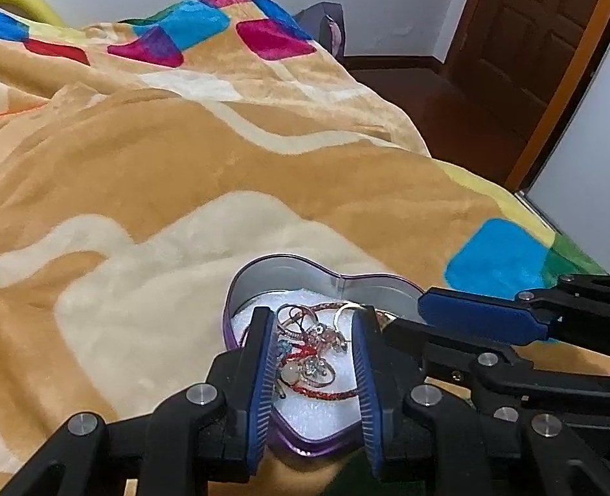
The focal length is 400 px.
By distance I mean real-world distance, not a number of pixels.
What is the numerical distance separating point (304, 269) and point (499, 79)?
1.953 m

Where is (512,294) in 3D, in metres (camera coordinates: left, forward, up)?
(-0.133, 0.231, -0.032)

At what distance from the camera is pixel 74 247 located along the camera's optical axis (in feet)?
0.658

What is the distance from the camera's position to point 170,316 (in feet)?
0.635

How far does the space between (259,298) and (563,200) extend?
1.212 metres

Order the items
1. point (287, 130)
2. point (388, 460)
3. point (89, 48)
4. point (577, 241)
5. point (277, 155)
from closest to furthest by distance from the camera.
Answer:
point (388, 460) → point (277, 155) → point (287, 130) → point (89, 48) → point (577, 241)

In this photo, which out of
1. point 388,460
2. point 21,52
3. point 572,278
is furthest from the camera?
point 21,52

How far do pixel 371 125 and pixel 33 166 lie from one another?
39.9cm

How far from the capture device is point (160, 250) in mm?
216

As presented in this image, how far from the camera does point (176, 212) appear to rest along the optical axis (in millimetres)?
229

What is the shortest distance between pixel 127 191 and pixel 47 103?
191mm

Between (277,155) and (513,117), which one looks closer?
(277,155)

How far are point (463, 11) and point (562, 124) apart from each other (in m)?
1.154

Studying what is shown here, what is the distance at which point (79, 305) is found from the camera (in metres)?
0.183

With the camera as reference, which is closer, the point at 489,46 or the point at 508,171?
the point at 508,171

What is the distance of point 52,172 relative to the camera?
21.4 centimetres

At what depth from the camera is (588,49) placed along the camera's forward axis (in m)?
0.773

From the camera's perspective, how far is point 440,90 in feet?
6.175

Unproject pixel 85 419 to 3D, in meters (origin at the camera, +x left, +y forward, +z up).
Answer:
(0.046, 0.069, -0.037)

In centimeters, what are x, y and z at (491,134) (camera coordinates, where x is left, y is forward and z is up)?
(-88.2, 168.3, 52.8)

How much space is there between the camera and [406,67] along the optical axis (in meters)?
1.977

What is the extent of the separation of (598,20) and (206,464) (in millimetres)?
1200

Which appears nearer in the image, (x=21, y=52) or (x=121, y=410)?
(x=121, y=410)
